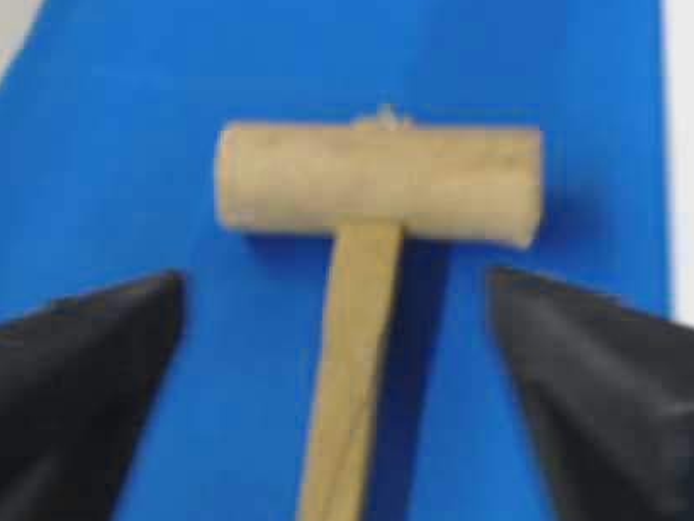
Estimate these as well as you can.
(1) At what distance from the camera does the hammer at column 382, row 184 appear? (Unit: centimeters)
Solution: About 37.8 centimeters.
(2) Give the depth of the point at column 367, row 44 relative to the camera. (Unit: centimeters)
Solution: About 48.1 centimeters.
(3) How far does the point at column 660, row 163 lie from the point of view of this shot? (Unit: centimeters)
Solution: About 41.8 centimeters.
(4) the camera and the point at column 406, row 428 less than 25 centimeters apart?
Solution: Nope.
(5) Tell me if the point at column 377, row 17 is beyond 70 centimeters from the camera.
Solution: Nope.
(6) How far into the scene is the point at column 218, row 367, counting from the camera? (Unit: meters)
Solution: About 0.392 meters.
